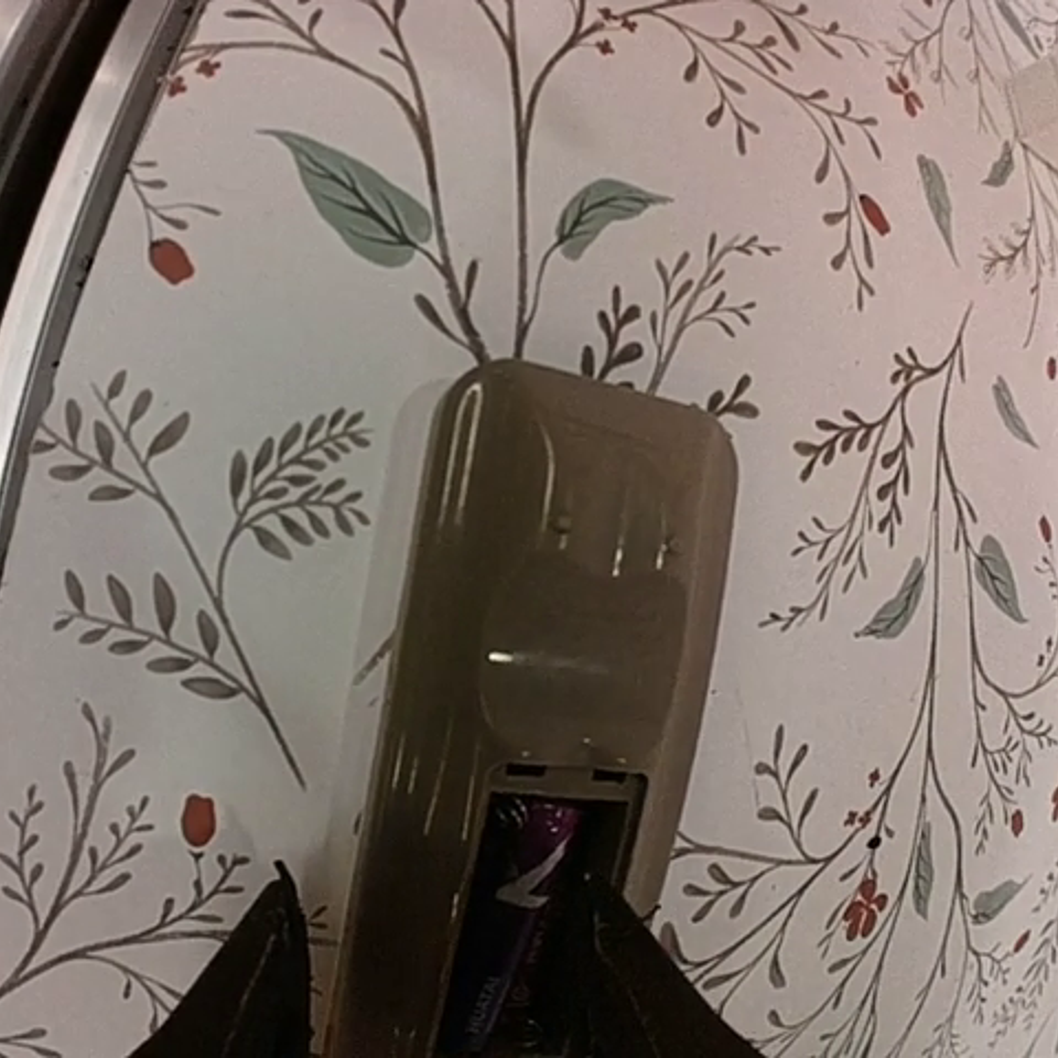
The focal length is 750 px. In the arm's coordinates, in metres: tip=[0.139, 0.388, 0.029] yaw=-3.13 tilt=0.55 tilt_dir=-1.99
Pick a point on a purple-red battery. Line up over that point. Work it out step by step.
Purple-red battery: at (527, 832)
Where the gripper would land: (437, 907)
Offset right in the image ≈ 0.013 m
Offset up in the image ≈ 0.010 m
Image right, in the arm's axes = (cos(yaw), sin(yaw)) = (cos(-3.13), sin(-3.13)) = (-1.000, -0.012)
Image up, in the arm's axes = (-sin(yaw), cos(yaw)) = (0.012, -1.000)
Move = offset right × image right + offset up × image up = 0.013 × (-1.000, -0.012) + 0.010 × (0.012, -1.000) = (-0.013, -0.010) m
Target = tip + move = (0.139, 0.388) + (-0.013, -0.010) = (0.126, 0.378) m
Length of the move = √((-0.013)² + (-0.010)²) = 0.016 m
Lined up already (within 0.02 m)? 0.016 < 0.02, so yes
